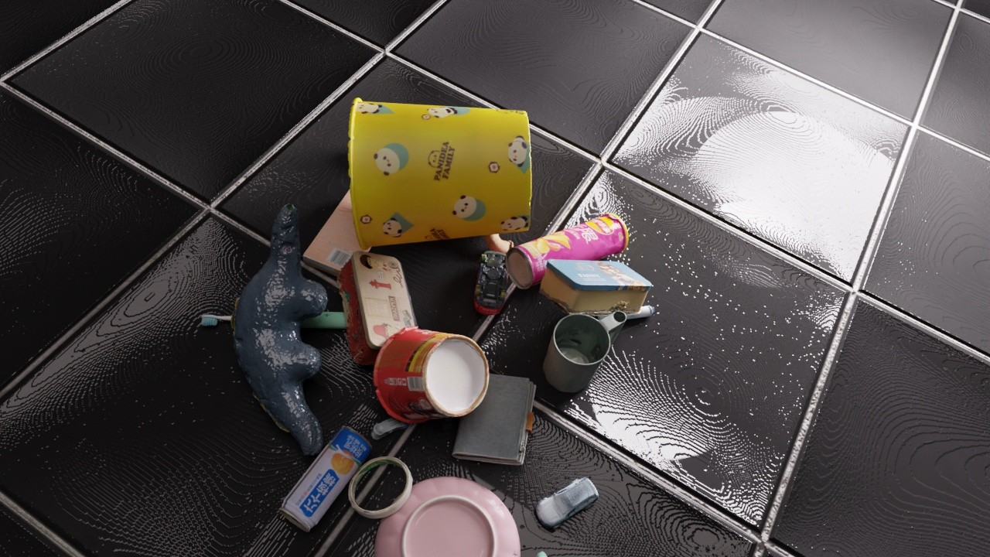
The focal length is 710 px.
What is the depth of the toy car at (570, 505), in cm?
97.1
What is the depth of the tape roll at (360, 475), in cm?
95.0
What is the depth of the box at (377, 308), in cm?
107.2
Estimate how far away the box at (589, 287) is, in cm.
110.0
